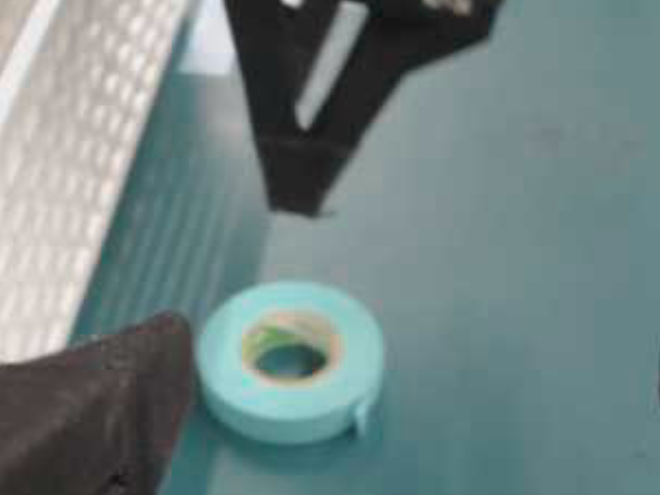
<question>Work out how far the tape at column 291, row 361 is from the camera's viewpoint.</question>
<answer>Approx. 16.1 in.</answer>
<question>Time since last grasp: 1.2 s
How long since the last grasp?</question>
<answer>1.2 seconds</answer>
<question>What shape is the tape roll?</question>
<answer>It is round, like a ring with a hole in the middle.</answer>
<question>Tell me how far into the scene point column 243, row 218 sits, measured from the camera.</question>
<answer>Approx. 17.7 in.</answer>
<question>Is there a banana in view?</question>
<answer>No, there isn't.</answer>
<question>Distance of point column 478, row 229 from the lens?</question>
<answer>Approx. 17.7 in.</answer>
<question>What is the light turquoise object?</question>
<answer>It is a roll of tape.</answer>
